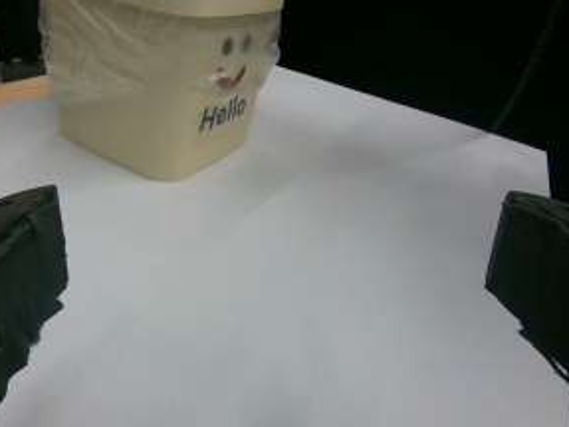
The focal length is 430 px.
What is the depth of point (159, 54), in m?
0.30
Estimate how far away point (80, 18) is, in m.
0.31
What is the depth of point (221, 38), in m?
0.31
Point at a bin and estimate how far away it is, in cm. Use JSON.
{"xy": [157, 116], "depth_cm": 32.2}
